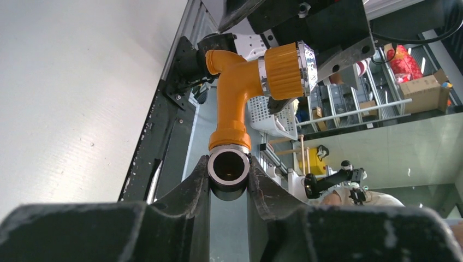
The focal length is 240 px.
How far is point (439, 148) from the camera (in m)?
3.916
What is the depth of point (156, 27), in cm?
52.8
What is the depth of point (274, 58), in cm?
16.0
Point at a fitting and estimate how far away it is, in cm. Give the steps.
Pixel: (235, 166)
Edge pixels: (208, 172), (248, 172)
Size in the image = 248 - 208 = 40 px
Real size ≈ 1.9 cm
Depth = focal length · real size / size in the image = 240 · 1.9 / 40 = 11.4 cm
